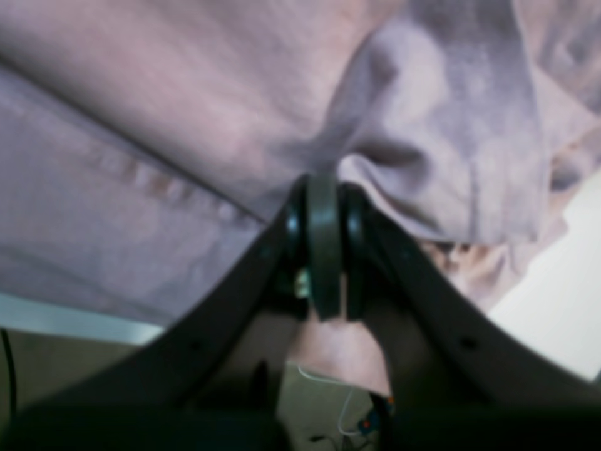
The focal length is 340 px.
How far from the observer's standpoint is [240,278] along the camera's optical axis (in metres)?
0.078

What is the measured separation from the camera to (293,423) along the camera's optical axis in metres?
1.086

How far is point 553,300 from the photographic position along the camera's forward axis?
0.144 meters

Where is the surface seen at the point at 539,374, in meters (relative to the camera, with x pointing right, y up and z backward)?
(0.037, -0.023, -0.049)

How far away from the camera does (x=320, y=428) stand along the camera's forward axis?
110.7 cm

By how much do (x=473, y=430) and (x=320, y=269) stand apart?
6.0 centimetres

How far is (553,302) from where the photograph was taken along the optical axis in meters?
0.144

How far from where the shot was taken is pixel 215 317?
0.067 m

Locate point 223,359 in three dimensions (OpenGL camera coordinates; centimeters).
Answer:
(-1.3, -2.2, -5.9)

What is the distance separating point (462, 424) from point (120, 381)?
0.049 metres

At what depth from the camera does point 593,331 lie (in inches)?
6.05

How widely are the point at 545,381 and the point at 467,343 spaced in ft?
0.040

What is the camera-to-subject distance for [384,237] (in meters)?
0.085

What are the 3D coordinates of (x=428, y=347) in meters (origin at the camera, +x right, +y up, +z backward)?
(0.024, -0.022, -0.061)

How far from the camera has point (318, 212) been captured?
0.305ft
